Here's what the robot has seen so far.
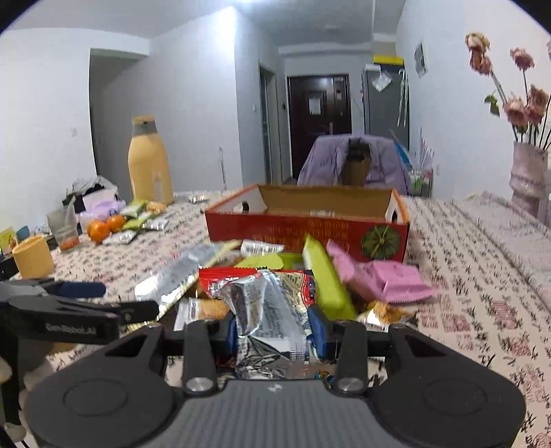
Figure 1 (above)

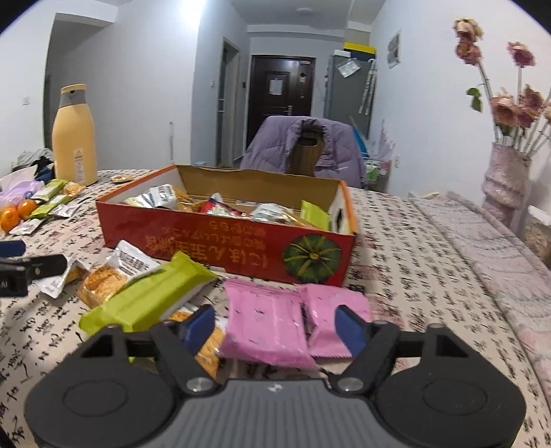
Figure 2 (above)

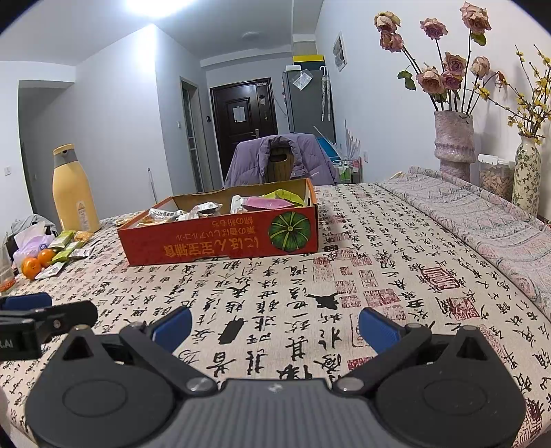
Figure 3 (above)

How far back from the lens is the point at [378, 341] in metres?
0.11
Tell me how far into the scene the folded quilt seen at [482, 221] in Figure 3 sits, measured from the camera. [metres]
0.37
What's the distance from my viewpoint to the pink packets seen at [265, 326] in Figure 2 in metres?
0.19
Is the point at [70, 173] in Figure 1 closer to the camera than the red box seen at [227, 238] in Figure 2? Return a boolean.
False
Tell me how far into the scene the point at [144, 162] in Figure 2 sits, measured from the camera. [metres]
2.71
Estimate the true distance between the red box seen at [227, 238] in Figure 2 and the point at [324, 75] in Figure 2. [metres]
4.77
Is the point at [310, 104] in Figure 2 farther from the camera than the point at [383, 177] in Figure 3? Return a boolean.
True
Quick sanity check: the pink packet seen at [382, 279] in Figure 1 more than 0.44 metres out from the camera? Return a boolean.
False
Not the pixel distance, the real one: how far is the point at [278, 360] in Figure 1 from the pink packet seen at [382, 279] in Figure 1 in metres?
0.23
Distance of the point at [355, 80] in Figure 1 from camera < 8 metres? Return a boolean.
True
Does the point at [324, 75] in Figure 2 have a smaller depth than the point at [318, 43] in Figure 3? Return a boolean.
False
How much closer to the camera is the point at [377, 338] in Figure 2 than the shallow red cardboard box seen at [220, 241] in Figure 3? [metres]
0.29
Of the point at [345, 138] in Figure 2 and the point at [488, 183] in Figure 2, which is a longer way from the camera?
point at [345, 138] in Figure 2
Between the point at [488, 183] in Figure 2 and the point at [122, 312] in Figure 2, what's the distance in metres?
0.76
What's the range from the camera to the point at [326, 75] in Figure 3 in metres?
2.57
